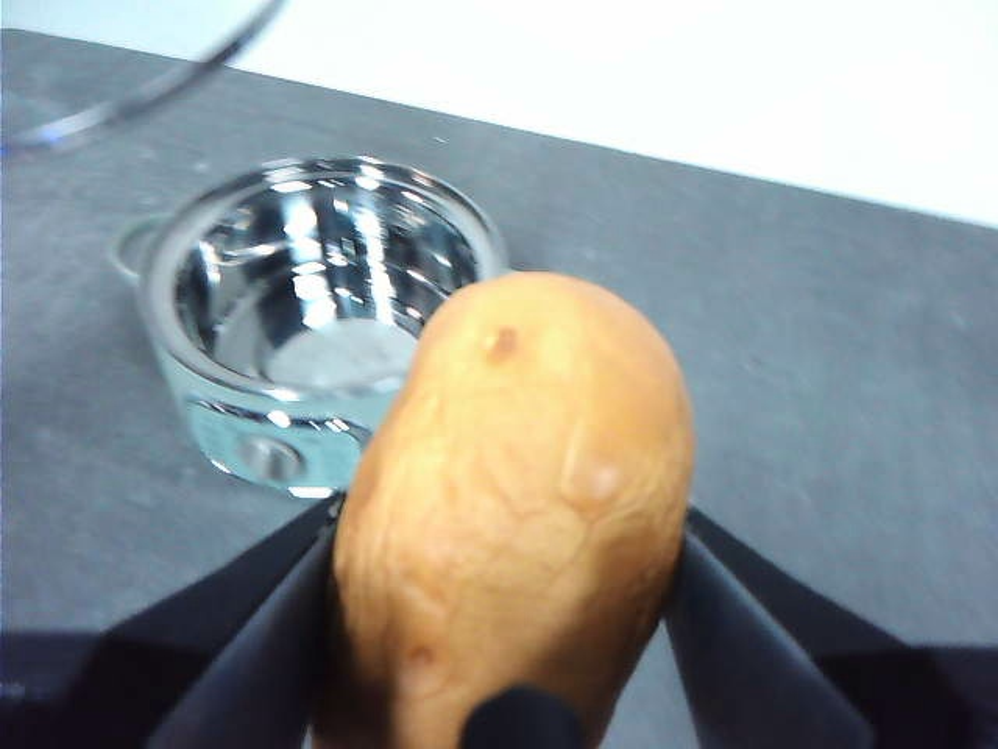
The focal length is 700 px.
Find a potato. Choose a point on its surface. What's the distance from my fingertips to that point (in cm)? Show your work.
Where the fingertips would meet: at (511, 507), depth ≈ 13.4 cm
Potato: at (510, 531), depth ≈ 8.5 cm
Ahead = object depth - fingertip depth = 8.5 - 13.4 = -4.9 cm
Right of the fingertips ≈ 0.0 cm
Down from the fingertips ≈ -0.7 cm
Distance = √(ahead² + right² + down²) = √((-4.9)² + 0.0² + (-0.7)²) = 4.9 cm
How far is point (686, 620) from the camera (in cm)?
11.6
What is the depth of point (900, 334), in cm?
66.9
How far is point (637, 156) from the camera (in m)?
0.83
